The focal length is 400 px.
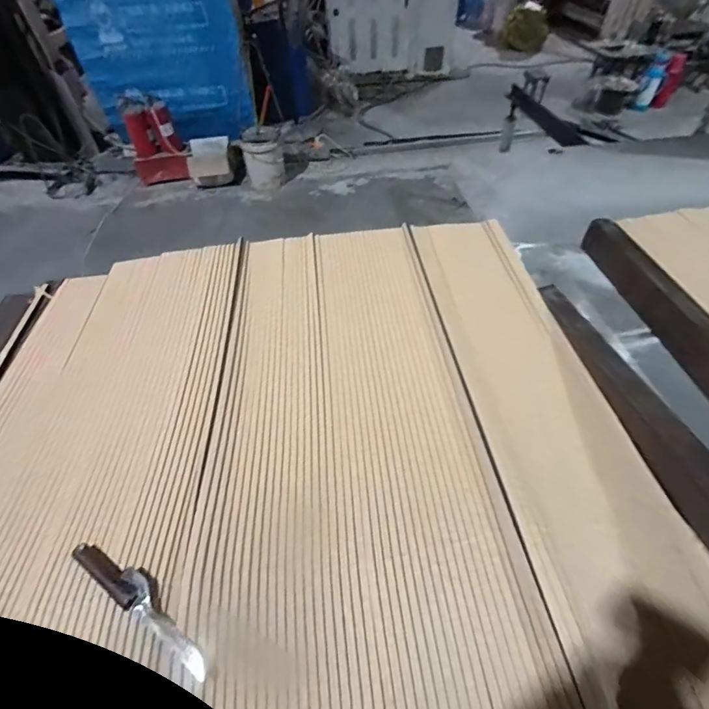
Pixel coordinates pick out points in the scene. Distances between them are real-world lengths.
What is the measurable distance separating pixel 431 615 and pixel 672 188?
1.492 metres

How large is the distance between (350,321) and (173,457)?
0.391 metres

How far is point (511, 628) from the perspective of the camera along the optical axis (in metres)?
0.434

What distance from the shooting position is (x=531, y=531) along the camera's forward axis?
1.585ft

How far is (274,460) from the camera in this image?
0.590 m

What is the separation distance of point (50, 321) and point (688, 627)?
1142 mm

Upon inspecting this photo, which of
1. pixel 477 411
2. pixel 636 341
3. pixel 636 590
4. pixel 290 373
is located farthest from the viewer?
pixel 636 341

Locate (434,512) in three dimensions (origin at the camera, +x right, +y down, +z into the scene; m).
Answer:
(0.107, 0.209, 0.525)

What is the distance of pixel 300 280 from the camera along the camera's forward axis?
0.856m

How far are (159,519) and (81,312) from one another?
0.537 m

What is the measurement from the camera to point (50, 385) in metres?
0.703

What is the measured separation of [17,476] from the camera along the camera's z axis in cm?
59.5

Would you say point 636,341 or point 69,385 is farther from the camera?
point 636,341

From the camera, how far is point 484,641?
435mm

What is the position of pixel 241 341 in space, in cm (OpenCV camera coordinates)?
(-21.2, -2.5, 74.3)

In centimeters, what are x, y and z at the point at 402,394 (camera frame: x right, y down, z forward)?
(8.1, 6.7, 66.2)

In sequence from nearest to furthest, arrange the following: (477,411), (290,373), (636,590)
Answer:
(636,590), (477,411), (290,373)

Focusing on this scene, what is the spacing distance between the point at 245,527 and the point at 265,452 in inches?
4.39

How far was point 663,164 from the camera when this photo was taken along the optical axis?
1.288 meters

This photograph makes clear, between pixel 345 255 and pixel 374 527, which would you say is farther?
pixel 345 255

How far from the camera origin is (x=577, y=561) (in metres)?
0.467

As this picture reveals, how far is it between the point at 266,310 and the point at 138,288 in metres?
0.316

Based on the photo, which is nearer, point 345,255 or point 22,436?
point 22,436
